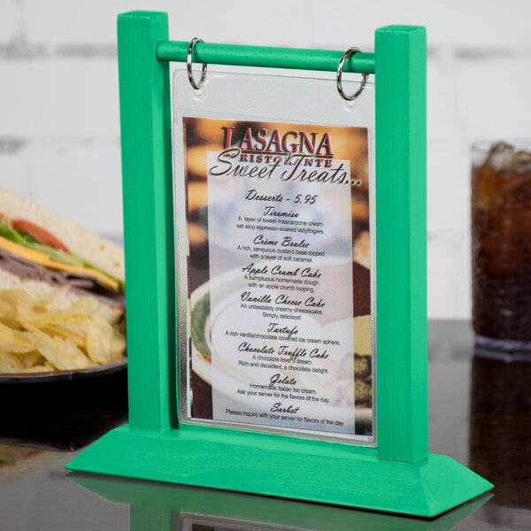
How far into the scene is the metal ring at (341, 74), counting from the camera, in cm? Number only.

73.3

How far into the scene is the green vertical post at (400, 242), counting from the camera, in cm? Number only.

73.7

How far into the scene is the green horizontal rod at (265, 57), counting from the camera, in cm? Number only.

76.3

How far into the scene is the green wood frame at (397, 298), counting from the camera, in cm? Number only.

74.4

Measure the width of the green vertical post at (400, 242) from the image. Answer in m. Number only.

0.024

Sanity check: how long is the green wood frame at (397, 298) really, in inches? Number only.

10.1

